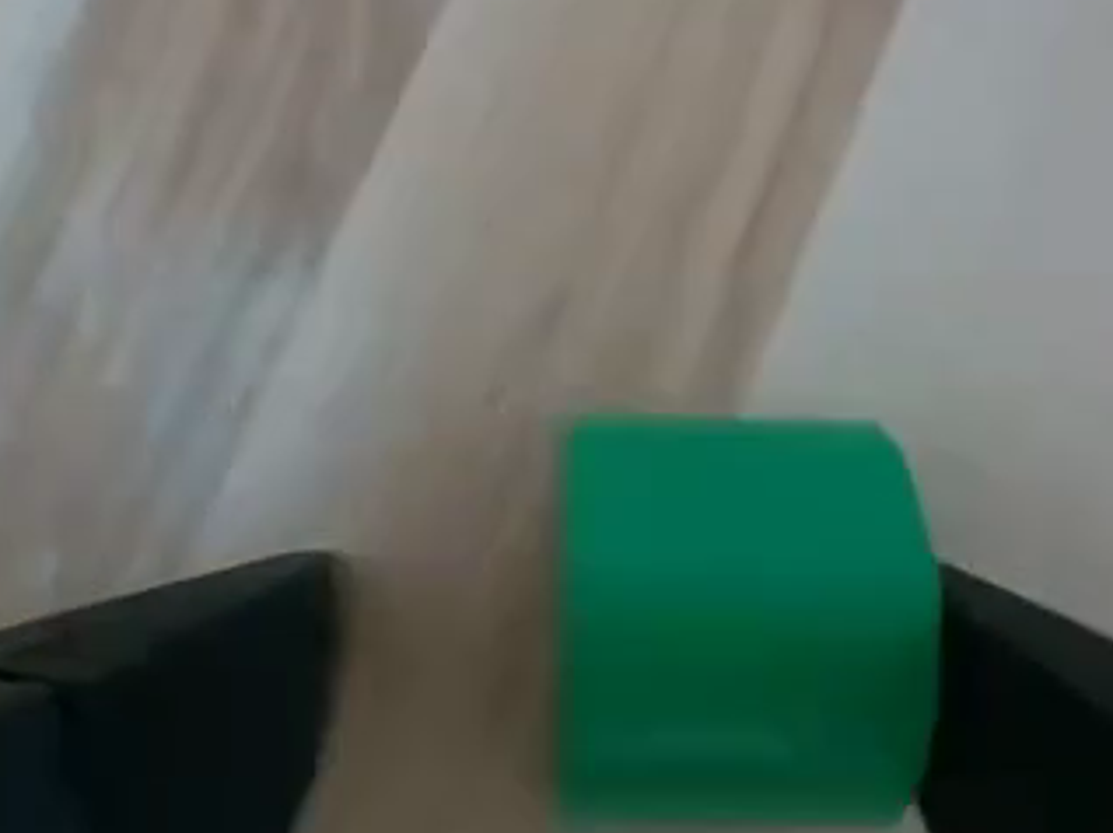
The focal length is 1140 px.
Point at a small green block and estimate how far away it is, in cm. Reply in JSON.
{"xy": [740, 614], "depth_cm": 9.0}
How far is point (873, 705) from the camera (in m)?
0.090
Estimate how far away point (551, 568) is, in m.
0.112
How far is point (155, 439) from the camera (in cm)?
11.1
